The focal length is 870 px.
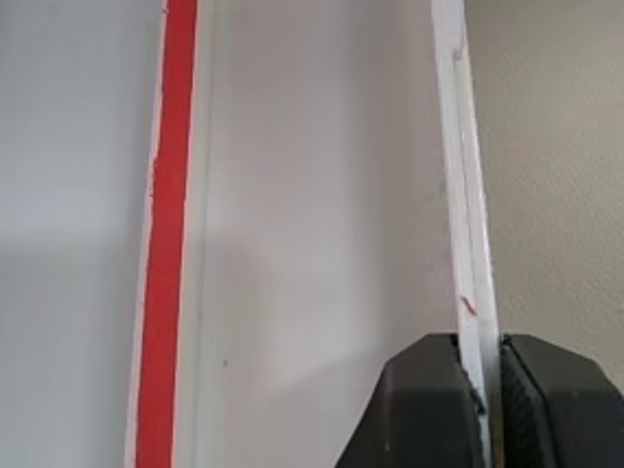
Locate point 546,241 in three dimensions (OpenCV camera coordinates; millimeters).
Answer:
(33, 1, 119)

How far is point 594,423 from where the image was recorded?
7.6 cm

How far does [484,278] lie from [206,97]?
0.175 feet

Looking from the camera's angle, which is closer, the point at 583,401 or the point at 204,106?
the point at 583,401

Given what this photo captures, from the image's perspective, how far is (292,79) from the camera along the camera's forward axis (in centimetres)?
14.1

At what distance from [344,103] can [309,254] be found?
1.07 inches

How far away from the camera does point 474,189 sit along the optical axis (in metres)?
0.12

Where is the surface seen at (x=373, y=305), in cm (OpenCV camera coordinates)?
(0.9, 1.0, 12.1)

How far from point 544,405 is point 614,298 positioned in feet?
0.13

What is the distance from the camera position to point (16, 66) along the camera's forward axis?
0.481 ft

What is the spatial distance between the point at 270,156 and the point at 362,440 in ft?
0.22

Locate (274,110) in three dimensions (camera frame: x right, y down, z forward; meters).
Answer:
(-0.005, -0.019, 0.138)

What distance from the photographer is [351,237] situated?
0.13m

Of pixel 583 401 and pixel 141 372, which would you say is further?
pixel 141 372

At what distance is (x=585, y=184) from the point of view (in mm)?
123

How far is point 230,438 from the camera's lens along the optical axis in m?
0.11

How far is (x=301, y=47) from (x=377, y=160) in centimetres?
2.5

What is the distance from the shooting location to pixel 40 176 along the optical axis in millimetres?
137

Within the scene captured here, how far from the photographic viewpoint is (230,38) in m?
0.14
